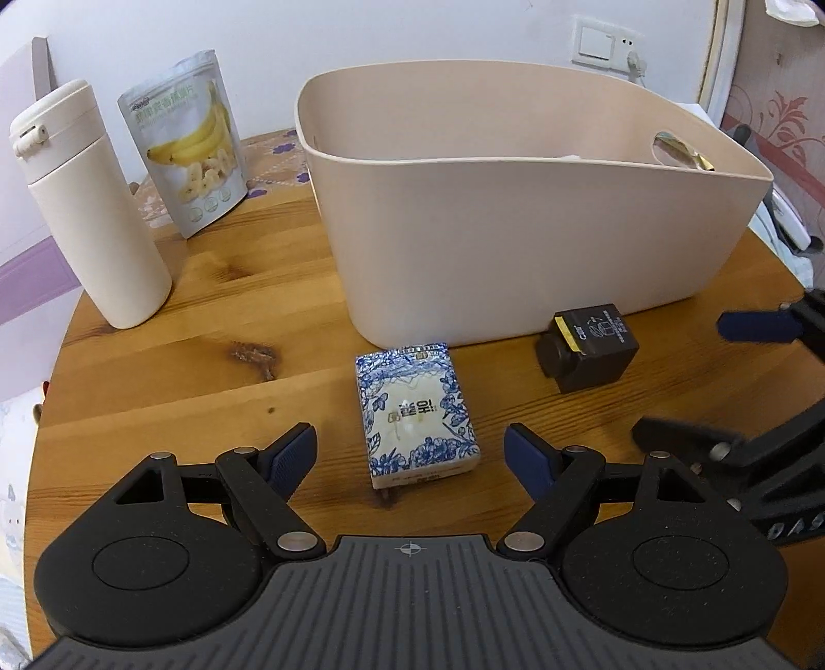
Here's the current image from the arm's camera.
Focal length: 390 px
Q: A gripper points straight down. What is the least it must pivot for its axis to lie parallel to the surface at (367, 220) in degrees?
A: 4
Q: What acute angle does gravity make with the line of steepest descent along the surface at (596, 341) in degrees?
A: 88
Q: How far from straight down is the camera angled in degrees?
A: 39
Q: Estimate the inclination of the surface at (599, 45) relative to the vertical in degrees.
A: 2
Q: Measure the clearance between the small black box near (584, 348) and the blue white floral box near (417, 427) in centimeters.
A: 5.1
